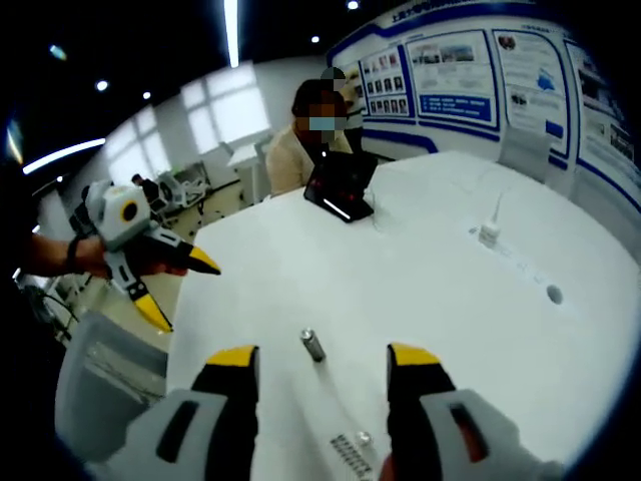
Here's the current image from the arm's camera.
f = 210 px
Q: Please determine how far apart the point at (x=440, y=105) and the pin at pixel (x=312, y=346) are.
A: Roughly 261.3 cm
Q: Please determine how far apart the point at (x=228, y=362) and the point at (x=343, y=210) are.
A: Roughly 40.4 cm
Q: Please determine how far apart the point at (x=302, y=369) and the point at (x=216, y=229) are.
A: Roughly 49.6 cm
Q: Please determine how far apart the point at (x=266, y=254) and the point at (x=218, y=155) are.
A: Roughly 423.2 cm
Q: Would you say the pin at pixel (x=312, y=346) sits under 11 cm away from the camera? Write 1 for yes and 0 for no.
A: 0
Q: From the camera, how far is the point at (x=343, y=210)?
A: Roughly 45.1 cm
